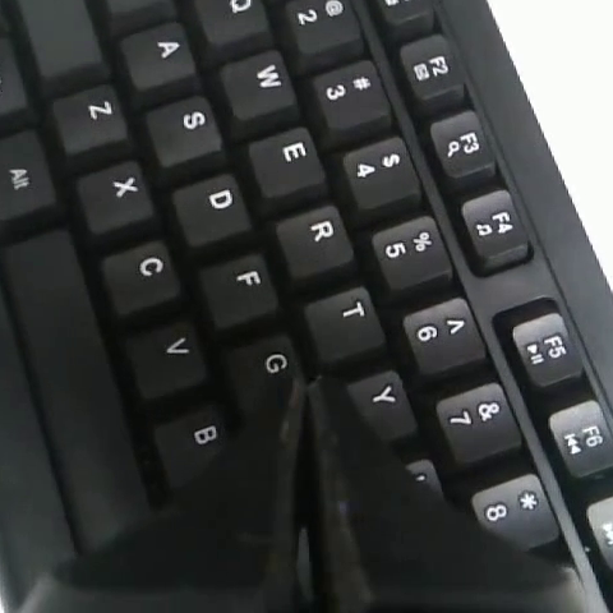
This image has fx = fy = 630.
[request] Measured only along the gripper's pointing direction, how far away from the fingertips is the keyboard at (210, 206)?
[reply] 1.4 inches or so.
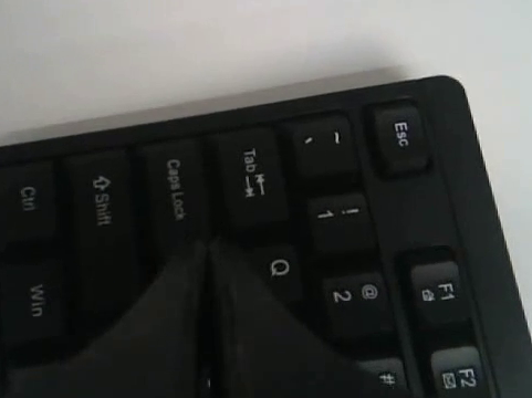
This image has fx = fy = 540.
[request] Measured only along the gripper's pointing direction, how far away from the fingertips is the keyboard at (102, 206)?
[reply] 0.9 inches or so.
